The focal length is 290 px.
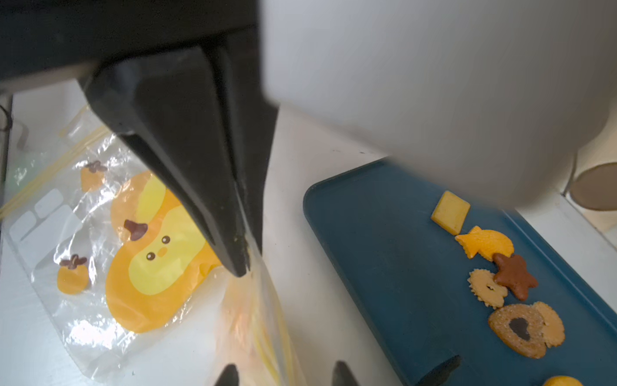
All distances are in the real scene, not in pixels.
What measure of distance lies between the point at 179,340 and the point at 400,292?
0.226 metres

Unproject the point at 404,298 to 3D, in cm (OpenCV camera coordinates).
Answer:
(10.0, 10.5, 31.4)

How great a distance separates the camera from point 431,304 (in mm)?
318

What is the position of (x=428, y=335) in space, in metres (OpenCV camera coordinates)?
(0.118, 0.134, 0.297)

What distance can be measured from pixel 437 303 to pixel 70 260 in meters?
0.372

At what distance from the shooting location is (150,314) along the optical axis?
0.788 feet

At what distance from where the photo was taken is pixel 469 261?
14.26 inches

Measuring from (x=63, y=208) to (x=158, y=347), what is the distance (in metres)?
0.170

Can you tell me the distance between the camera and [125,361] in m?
0.224

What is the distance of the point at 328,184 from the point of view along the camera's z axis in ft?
1.256

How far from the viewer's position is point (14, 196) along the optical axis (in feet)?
0.922

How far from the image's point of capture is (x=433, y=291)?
0.327 meters

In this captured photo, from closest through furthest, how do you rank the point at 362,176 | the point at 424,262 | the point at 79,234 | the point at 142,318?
1. the point at 142,318
2. the point at 79,234
3. the point at 424,262
4. the point at 362,176

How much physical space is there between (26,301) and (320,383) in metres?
0.272

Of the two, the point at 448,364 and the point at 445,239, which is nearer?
the point at 448,364

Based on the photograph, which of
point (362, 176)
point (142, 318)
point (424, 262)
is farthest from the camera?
point (362, 176)

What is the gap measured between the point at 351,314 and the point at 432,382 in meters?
0.087

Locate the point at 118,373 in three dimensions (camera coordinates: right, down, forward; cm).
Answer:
(-15.8, 14.0, 21.8)

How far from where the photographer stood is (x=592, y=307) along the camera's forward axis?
1.199ft

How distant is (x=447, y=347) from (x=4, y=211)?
1.532ft

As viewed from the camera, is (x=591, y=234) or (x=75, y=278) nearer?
(x=75, y=278)

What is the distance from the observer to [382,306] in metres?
0.304
